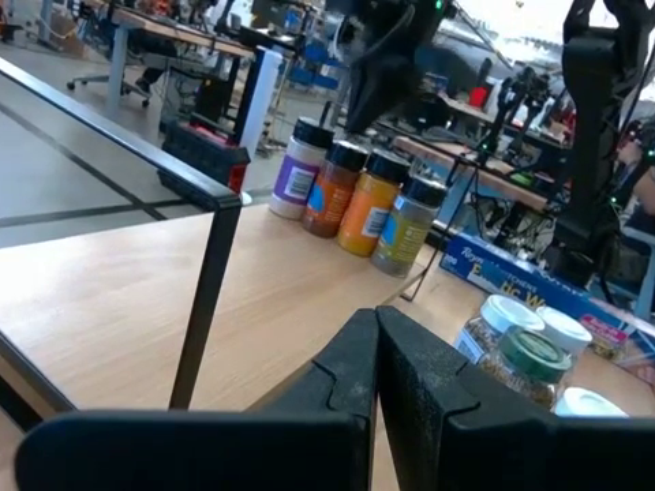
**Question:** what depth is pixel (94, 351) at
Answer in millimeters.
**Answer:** about 239mm

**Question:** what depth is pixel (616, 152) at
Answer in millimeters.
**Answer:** about 556mm

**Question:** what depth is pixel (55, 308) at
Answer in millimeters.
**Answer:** about 258mm

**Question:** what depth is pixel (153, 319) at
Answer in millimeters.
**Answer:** about 279mm

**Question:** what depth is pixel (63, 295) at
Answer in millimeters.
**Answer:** about 271mm

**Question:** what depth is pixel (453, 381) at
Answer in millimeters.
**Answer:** about 66mm

